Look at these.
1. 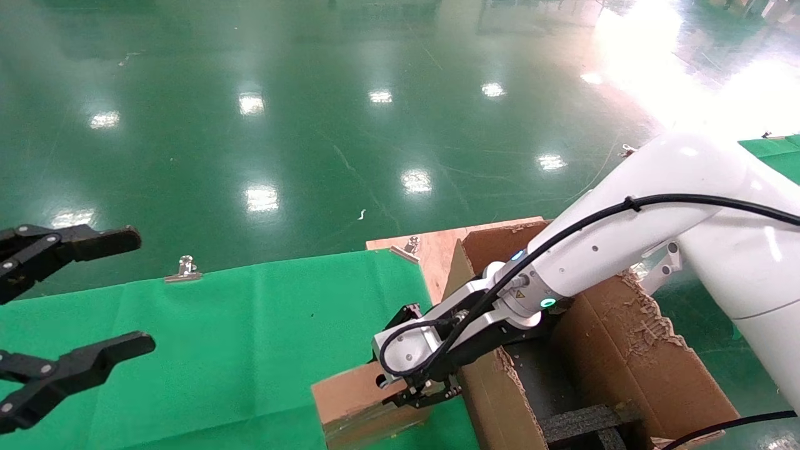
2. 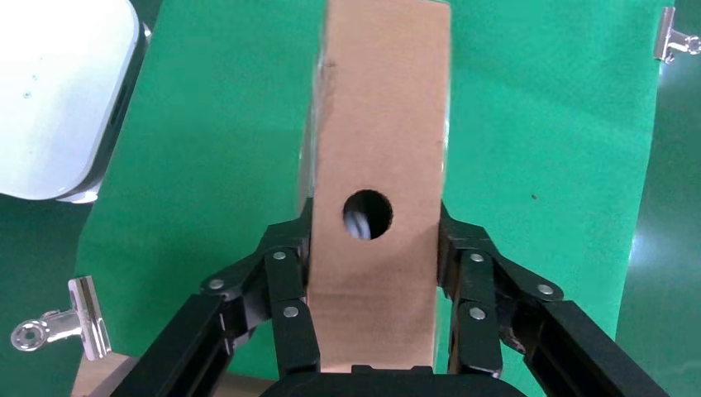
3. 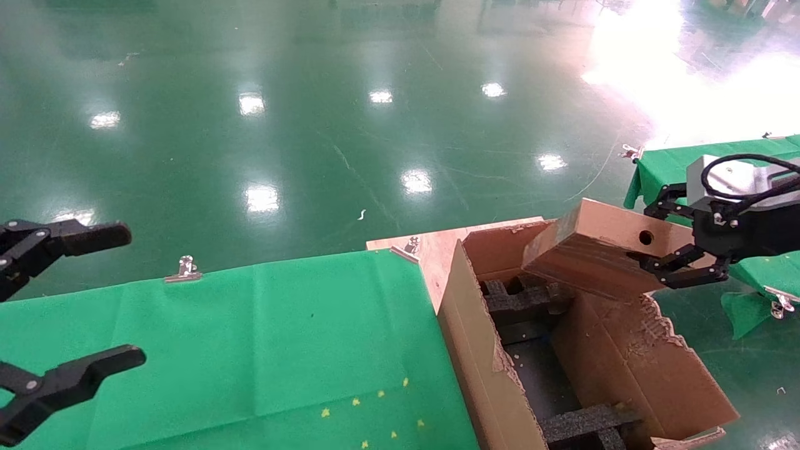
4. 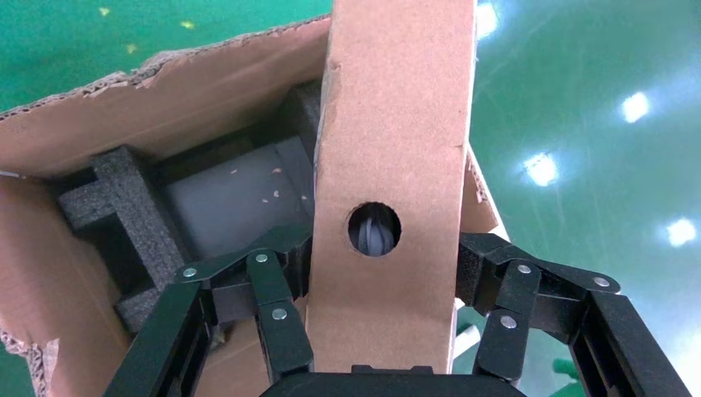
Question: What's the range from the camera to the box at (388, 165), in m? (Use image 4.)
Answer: 0.121

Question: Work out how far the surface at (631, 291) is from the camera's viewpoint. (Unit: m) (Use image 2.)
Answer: 0.437

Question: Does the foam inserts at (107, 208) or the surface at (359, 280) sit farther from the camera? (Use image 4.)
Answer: foam inserts at (107, 208)

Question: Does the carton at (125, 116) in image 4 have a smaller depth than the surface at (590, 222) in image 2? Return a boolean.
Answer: True

